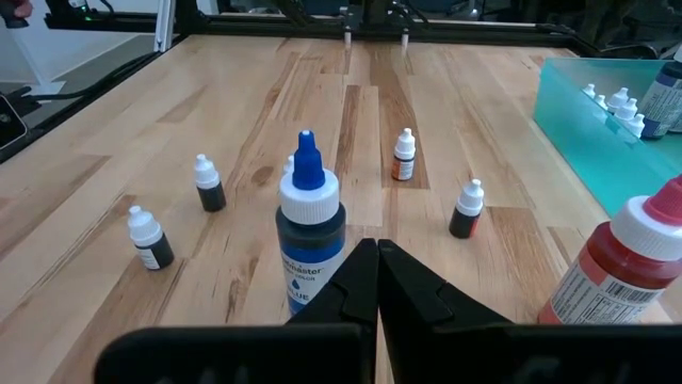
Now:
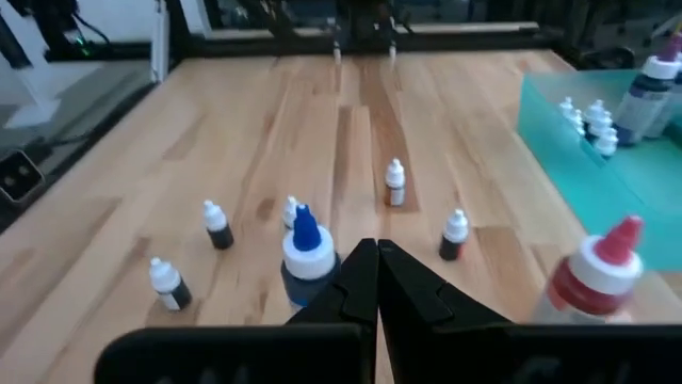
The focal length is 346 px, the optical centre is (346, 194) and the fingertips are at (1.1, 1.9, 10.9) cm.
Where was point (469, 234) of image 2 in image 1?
[483, 210]
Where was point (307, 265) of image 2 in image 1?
[307, 207]
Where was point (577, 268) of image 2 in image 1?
[621, 230]
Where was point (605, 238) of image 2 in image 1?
[657, 193]
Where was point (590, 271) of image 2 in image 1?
[639, 233]
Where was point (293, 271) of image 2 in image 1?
[290, 214]
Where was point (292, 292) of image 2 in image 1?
[286, 243]
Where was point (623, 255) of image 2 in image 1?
[679, 213]
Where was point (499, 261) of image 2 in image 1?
[514, 241]
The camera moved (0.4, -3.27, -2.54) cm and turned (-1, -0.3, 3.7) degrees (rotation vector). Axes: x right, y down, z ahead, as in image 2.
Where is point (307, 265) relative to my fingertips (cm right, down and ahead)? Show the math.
In image 1: (307, 207)
Lens distortion: small
With the camera's turn undone = (307, 207) rotated by (1, 0.3, -3.7) degrees = (310, 203)
Shift in y = 203 - 265 = -62 px
Pixels from centre = 203 - 194 = 9 px
Depth = (focal length * move down - pixels from centre * move ahead) / shift = (346 * (-3.27) - 9 * (-2.54)) / (-62) = (-1131.42 - (-22.86)) / (-62) = -1108.56 / (-62) = 17.9 cm
Right of the camera = (x - centre x) * depth / focal length = (307 - 346) * 17.9 / 346 = -2.0 cm
Down from the camera = (y - centre y) * depth / focal length = (265 - 194) * 17.9 / 346 = 3.7 cm
Offset = (right, down, depth) - fingertips = (-2.0, 3.7, 17.9) - (1.1, 1.9, 10.9) = (-3.1, 1.8, 7.0) cm
If I closed now, would that point be between the fingertips? no
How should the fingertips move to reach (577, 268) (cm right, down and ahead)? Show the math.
In image 1: (621, 230)
Lens distortion: small
With the camera's turn undone = (621, 230) rotated by (1, 0.3, -3.7) degrees = (625, 206)
Shift in y = 206 - 268 = -62 px
Pixels from centre = 206 - 194 = 12 px
Depth = (focal length * move down - pixels from centre * move ahead) / shift = (346 * (-3.27) - 12 * (-2.54)) / (-62) = (-1131.42 - (-30.48)) / (-62) = -1100.94 / (-62) = 17.8 cm
Right of the camera = (x - centre x) * depth / focal length = (577 - 346) * 17.8 / 346 = 11.9 cm
Down from the camera = (y - centre y) * depth / focal length = (268 - 194) * 17.8 / 346 = 3.8 cm
Offset = (right, down, depth) - fingertips = (11.9, 3.8, 17.8) - (1.1, 1.9, 10.9) = (10.8, 1.9, 6.9) cm
If I closed now, would that point be between the fingertips? no
